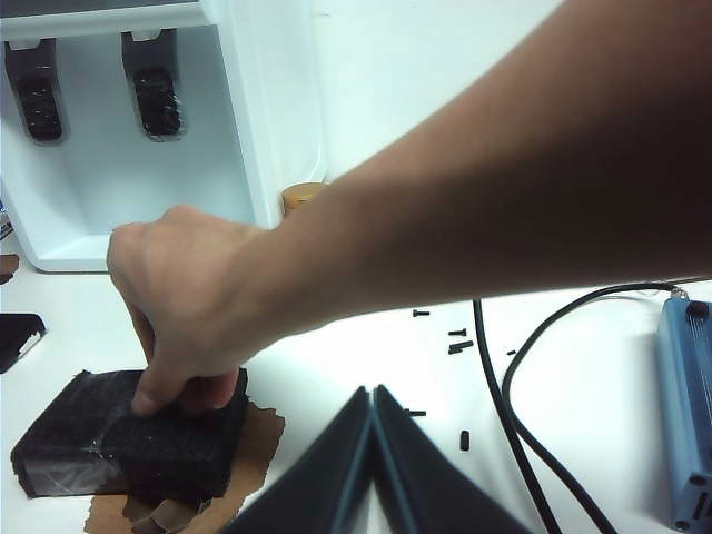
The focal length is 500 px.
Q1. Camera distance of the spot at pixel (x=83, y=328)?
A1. 409 mm.

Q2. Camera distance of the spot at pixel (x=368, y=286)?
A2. 161 mm.

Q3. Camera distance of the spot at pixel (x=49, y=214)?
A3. 489 mm.

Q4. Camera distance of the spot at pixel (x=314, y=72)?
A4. 595 mm.

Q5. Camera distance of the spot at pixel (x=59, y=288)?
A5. 468 mm.

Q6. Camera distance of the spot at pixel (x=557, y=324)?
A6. 373 mm.

